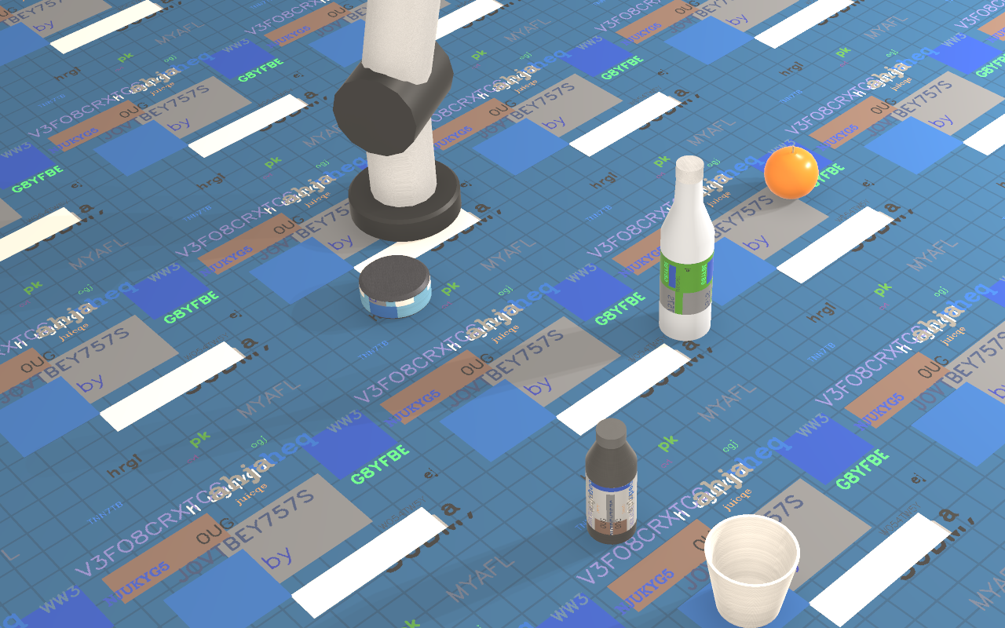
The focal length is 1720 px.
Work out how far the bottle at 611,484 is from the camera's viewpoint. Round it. 1.7 metres.
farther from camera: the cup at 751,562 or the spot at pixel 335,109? The spot at pixel 335,109.
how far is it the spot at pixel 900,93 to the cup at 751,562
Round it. 0.9 metres.
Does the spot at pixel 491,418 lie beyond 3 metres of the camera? Nope.
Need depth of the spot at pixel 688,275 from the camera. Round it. 1.9 metres.
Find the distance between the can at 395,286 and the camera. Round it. 2.0 metres.
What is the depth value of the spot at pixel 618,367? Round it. 2.0 metres.
